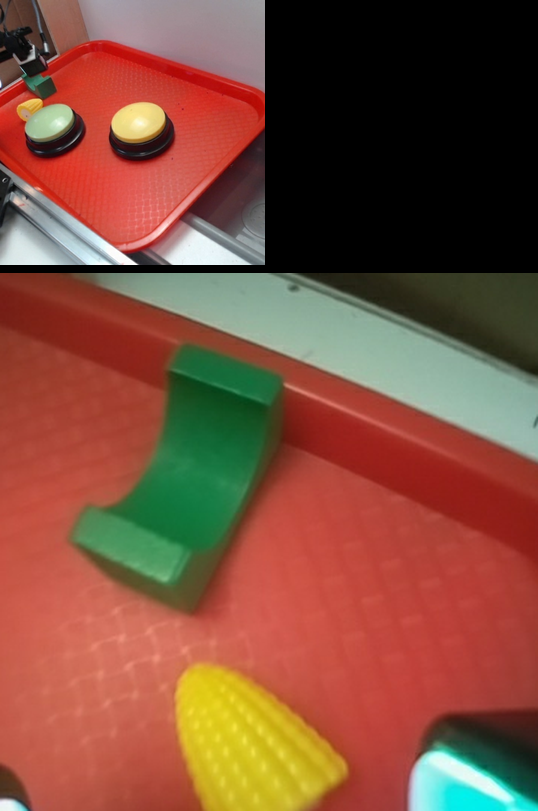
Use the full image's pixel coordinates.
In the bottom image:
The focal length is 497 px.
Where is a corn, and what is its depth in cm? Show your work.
Pixel: (251, 754)
Edges: (193, 785), (287, 706)
Size in pixels = √((287 − 193)² + (785 − 706)²) = 123 px
Real size ≈ 2.8 cm
Depth = focal length × real size ÷ size in pixels = 497 × 2.8 ÷ 123 = 11.3 cm
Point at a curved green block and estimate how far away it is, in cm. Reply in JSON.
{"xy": [188, 474], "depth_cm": 13.7}
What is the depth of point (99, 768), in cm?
13.4
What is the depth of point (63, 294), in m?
0.154
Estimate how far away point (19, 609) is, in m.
0.148
